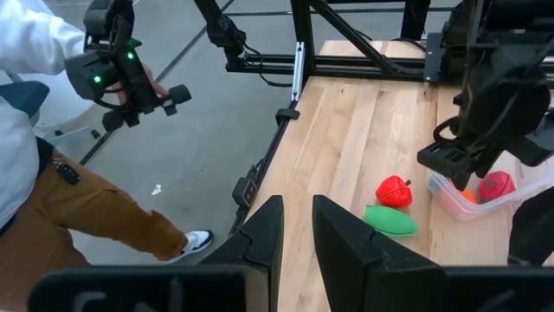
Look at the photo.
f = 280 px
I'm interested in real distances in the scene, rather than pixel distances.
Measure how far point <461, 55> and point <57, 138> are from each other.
around 2.82 m
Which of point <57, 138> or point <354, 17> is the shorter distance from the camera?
point <57, 138>
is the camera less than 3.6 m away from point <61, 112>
yes
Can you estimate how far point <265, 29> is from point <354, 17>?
around 0.93 m
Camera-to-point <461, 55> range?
around 0.64 m
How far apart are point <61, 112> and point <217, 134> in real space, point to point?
around 1.48 m
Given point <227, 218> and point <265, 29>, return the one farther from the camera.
point <265, 29>
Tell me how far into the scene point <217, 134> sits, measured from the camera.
around 2.07 m
